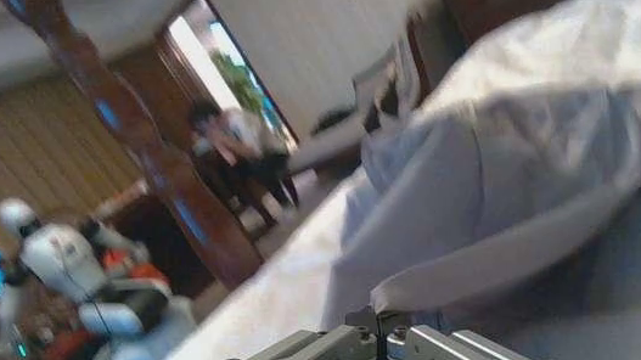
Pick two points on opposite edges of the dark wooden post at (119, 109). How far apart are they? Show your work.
True size ≈ 7.2 cm
Edges: (104, 122), (136, 97)
Size in pixels = sqrt((136 - 104)^2 + (122 - 97)^2) = 41 px
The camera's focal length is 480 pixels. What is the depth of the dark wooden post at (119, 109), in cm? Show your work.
Depth = focal length * true size / size in pixels = 480 * 7.2 / 41 = 84.3 cm
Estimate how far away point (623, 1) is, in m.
1.000
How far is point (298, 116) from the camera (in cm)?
461.1
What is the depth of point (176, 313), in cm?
239.9
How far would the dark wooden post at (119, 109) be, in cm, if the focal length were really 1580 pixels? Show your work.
Depth = focal length * true size / size in pixels = 1580 * 7.2 / 41 = 277.5 cm
